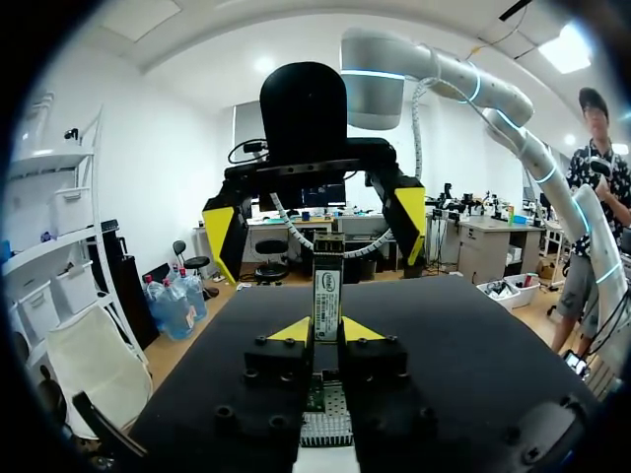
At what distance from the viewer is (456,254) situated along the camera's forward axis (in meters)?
1.855

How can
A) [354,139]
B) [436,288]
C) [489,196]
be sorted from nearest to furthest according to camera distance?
[354,139], [436,288], [489,196]

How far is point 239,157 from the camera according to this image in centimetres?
281.0

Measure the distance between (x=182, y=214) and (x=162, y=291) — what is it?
1.232m

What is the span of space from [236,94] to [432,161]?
9.811ft

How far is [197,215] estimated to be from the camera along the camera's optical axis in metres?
2.420

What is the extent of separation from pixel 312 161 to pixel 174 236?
2517mm

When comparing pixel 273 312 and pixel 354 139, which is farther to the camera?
pixel 273 312

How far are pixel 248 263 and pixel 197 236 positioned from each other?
96.9 cm

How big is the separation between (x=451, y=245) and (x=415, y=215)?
2.285m

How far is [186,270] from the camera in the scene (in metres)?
1.894

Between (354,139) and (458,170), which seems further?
(458,170)

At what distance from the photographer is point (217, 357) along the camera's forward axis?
28.8cm

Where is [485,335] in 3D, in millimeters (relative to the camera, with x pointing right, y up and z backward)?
(311, -183, -281)

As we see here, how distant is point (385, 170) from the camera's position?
13.3 cm

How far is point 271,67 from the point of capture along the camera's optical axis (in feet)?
5.597

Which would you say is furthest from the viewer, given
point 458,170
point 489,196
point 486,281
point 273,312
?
point 458,170

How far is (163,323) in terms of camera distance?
1.240 m

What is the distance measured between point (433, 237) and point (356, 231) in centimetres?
103.7

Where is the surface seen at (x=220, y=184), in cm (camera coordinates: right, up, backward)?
(-165.7, 89.2, -290.8)

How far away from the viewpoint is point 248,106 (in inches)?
102.49

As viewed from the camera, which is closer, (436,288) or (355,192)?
(436,288)

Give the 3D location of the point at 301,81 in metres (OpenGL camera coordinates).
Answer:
(-0.018, 0.119, -0.120)
